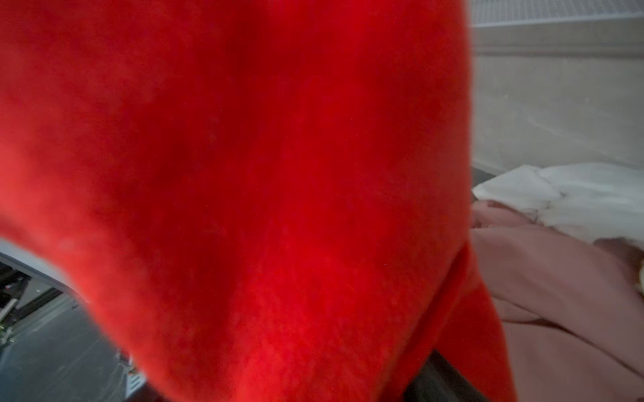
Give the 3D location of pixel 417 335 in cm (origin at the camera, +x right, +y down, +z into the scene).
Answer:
(3.8, 4.4, 7.8)

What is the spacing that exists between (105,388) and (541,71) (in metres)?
0.955

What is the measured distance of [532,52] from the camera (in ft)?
1.220

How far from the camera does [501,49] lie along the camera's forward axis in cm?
40.3

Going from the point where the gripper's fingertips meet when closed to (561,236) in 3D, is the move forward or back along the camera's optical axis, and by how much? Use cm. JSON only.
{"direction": "forward", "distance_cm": 20.1}

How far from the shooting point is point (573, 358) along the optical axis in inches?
9.09

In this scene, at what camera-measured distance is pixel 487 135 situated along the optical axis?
1.627 feet

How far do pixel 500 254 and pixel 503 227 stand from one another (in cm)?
4.3

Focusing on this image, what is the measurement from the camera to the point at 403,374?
0.239 ft

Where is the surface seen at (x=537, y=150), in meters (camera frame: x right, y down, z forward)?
(0.444, -0.091, 0.436)

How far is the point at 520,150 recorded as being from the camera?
1.507 feet

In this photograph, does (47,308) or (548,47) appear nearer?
(548,47)

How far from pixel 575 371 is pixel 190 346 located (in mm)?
364

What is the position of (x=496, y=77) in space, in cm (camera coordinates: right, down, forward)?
(36.0, -22.1, 43.1)

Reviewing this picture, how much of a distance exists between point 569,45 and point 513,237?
29.0 cm

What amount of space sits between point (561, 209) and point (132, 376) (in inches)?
30.05

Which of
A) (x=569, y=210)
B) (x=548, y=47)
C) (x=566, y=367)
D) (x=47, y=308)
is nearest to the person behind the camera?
(x=566, y=367)

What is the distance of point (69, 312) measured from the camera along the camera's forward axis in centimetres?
61.9

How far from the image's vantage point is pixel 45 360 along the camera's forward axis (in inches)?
20.87

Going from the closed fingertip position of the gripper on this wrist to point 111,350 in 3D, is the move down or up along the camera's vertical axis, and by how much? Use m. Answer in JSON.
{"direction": "down", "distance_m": 0.257}

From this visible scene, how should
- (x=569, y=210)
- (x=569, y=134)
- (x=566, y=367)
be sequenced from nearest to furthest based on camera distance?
(x=566, y=367), (x=569, y=210), (x=569, y=134)

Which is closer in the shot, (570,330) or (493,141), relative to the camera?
(570,330)

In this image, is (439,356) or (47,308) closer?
(439,356)

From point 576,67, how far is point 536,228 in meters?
0.244

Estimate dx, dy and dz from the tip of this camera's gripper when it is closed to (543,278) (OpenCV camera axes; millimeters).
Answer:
(283, 37, 175)

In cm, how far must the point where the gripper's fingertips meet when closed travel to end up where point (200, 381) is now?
4.1

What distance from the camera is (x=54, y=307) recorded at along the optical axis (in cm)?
65.3
